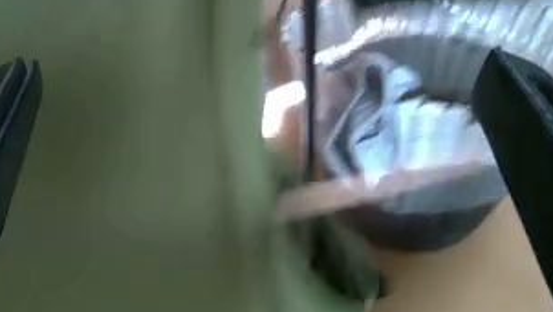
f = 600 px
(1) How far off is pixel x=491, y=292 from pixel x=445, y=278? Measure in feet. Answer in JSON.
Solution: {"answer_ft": 0.3}
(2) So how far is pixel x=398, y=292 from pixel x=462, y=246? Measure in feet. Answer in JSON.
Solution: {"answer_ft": 0.6}
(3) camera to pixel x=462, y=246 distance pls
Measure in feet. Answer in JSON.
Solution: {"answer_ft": 4.3}
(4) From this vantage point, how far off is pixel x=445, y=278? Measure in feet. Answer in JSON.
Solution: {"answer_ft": 4.2}
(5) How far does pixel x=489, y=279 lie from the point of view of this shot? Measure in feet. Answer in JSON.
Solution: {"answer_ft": 4.2}
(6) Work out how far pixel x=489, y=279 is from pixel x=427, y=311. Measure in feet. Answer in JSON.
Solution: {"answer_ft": 0.5}
